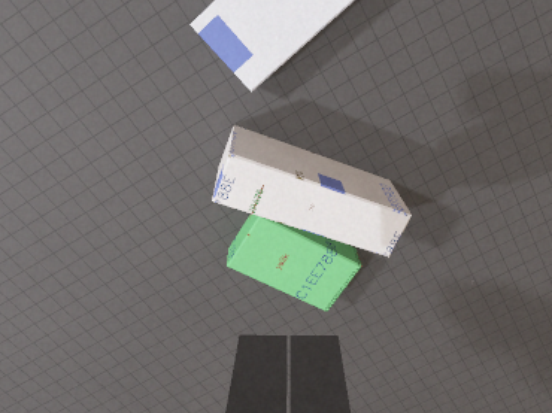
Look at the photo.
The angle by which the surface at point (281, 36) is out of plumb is 90°.
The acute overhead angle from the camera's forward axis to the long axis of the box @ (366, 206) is 65°.
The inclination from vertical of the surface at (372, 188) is 0°.
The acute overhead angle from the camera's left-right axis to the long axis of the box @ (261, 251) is 31°.
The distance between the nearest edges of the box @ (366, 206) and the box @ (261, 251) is 0.9 centimeters.
